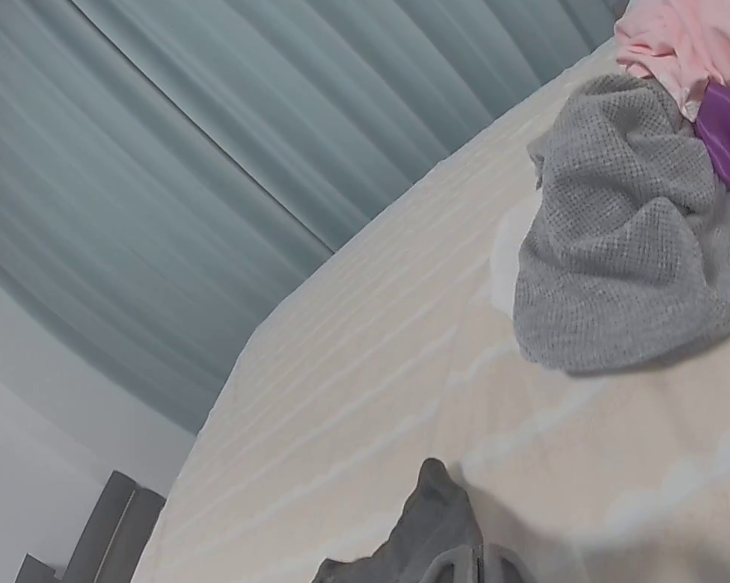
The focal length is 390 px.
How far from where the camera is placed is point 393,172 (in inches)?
54.42

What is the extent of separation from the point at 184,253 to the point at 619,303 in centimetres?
173.6

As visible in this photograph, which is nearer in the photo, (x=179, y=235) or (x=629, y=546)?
(x=629, y=546)

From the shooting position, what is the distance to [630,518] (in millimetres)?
117

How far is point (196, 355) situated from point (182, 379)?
22.1cm

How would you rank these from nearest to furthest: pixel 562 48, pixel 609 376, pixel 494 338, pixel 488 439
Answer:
pixel 609 376 → pixel 488 439 → pixel 494 338 → pixel 562 48

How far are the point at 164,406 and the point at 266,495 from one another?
2.110 m

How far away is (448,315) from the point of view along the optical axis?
368 mm

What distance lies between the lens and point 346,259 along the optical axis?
97.6 centimetres

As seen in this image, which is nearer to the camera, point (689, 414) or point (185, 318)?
point (689, 414)

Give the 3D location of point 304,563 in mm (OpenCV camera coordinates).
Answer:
(-60, 212, 271)

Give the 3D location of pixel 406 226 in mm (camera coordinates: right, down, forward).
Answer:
(77, -124, 747)

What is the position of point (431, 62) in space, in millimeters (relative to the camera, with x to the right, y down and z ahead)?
(181, -748, 1181)

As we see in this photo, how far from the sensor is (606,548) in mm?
116

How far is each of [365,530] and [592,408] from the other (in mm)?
179

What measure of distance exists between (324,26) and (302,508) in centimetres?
135.4

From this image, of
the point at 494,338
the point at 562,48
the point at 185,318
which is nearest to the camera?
the point at 494,338

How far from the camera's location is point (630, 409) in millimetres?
152

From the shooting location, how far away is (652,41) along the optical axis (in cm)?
19.4

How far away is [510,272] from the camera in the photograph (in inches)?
10.45

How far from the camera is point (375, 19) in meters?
1.147

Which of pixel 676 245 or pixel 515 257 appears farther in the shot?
pixel 515 257

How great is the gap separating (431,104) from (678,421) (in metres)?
1.313
